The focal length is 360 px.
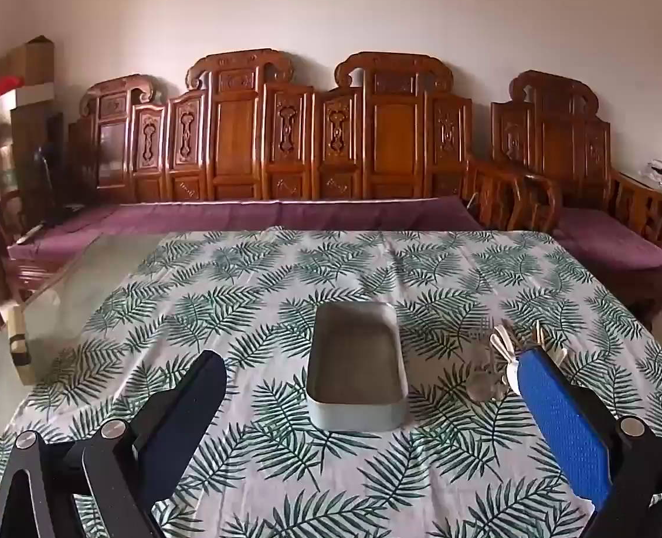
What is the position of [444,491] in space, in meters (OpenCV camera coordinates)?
(0.115, 0.246, 0.326)

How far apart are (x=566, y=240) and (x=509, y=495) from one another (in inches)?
40.59

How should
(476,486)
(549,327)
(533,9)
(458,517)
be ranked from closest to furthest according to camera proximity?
(458,517)
(476,486)
(549,327)
(533,9)

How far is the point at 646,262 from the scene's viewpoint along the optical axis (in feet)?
3.174

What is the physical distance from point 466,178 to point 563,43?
906mm

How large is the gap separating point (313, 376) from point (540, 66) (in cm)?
171.1

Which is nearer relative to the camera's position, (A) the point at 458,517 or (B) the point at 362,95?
(A) the point at 458,517

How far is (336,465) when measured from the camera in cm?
36.9

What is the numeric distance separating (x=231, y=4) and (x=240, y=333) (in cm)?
151.9

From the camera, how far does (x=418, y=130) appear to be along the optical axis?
1441mm

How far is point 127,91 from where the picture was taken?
1445 mm

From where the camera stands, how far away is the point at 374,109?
56.41 inches

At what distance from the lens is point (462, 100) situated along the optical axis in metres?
1.384

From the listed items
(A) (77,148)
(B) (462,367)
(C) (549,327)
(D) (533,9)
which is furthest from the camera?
(A) (77,148)

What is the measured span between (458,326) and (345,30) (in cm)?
137.7

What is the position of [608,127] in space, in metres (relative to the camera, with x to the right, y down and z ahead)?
(1.394, -0.716, 1.327)

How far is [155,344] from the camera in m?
0.551

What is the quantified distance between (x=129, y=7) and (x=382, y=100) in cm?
142.8

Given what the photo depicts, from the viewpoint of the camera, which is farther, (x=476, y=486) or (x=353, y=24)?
(x=353, y=24)

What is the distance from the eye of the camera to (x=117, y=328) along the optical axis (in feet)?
1.909

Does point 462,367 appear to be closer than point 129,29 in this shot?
Yes

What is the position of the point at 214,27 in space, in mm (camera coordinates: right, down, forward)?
(-578, -1097, 1342)

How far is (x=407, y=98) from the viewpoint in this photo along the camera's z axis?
1.407m
